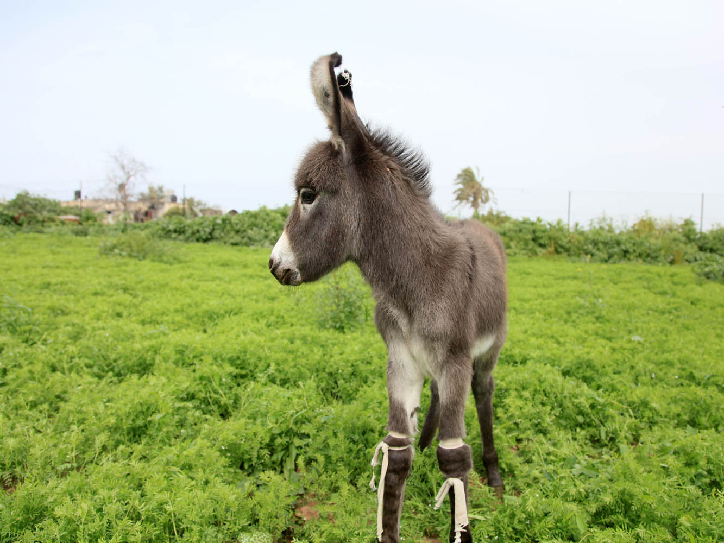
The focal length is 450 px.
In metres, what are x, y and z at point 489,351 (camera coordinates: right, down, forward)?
(0.98, 0.61, 3.42)

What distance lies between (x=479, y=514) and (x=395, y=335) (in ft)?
5.23

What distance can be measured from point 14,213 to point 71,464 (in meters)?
26.2

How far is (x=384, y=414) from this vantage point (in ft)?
13.7

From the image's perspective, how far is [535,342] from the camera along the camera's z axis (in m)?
6.24

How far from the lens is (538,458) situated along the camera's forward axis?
3811mm

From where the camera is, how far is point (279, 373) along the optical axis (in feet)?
16.7

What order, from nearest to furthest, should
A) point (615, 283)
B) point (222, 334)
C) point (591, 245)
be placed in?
1. point (222, 334)
2. point (615, 283)
3. point (591, 245)

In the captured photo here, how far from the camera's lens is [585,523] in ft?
9.54

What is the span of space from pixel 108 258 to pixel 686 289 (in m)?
15.6

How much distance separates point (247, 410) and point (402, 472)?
2.10 meters

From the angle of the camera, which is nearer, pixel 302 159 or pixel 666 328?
pixel 302 159

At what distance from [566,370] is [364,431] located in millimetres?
2894

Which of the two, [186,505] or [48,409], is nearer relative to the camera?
[186,505]

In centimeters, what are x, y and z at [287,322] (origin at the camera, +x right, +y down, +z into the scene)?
(-117, 80, 712)

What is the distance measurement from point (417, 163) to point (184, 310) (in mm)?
6293

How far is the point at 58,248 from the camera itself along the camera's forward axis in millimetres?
15476

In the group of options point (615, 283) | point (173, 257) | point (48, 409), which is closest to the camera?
point (48, 409)

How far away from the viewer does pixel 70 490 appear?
303 cm

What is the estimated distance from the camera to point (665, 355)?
593 cm

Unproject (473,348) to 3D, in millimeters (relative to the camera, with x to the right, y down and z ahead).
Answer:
(722, 501, 2885)

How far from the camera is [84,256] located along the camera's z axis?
13.8 metres

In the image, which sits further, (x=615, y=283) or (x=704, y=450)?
(x=615, y=283)
